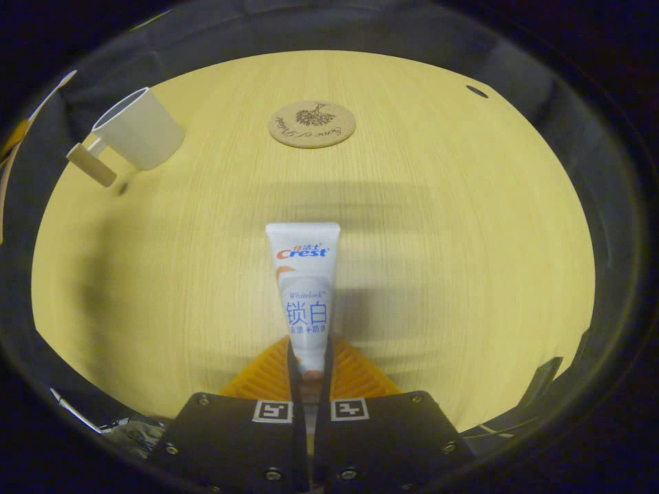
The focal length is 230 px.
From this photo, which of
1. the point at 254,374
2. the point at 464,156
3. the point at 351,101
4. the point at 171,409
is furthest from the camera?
the point at 351,101

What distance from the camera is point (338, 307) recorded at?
0.158 metres

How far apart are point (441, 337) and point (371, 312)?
2.57 inches

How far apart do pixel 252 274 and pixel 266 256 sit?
19 millimetres

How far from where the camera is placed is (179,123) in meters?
0.229

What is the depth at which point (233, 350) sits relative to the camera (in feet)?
0.477

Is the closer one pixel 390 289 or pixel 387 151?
pixel 390 289

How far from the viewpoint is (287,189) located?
0.616 ft

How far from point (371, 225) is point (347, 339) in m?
0.100

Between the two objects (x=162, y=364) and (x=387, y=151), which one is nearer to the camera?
(x=162, y=364)

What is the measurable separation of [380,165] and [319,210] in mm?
78

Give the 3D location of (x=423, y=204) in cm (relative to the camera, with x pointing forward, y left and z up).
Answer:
(18.3, -8.3, 4.4)

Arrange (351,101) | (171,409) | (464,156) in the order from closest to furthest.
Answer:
(171,409) → (464,156) → (351,101)

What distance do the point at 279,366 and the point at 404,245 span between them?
0.133m

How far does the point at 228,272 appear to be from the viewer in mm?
164

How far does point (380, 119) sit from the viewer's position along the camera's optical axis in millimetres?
218

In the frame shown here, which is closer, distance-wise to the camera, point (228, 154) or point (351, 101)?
point (228, 154)

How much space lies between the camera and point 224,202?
0.183m

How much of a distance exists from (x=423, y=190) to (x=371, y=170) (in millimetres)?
51

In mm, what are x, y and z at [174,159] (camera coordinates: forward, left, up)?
(202, 176, 125)

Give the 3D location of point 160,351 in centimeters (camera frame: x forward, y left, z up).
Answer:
(14.0, 15.2, -10.5)

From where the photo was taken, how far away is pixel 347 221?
17.9 cm

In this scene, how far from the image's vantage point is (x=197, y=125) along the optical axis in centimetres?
22.4
